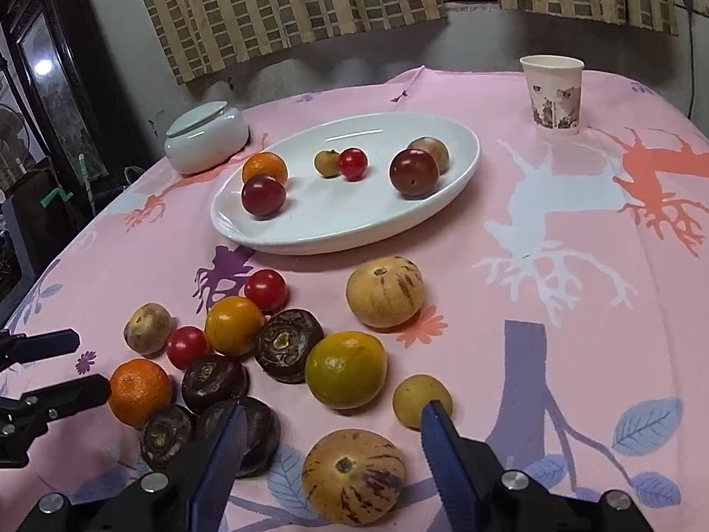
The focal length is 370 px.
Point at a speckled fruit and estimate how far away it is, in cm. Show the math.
Pixel: (416, 390)
Endpoints: (394, 410), (447, 389)
Size in pixels = √((447 − 394)² + (410 − 389)²) = 57 px
True size ≈ 2.6 cm
Distance from the camera = focal length × true size ÷ size in pixels = 370 × 2.6 ÷ 57 = 16.9 cm
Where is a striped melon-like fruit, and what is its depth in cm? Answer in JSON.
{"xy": [355, 472], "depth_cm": 13.4}
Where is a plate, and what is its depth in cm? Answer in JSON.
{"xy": [325, 215], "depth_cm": 31.4}
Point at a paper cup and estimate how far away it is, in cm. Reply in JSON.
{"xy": [553, 79], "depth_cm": 26.7}
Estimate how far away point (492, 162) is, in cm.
30.7
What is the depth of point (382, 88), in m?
0.553
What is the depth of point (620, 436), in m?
0.129
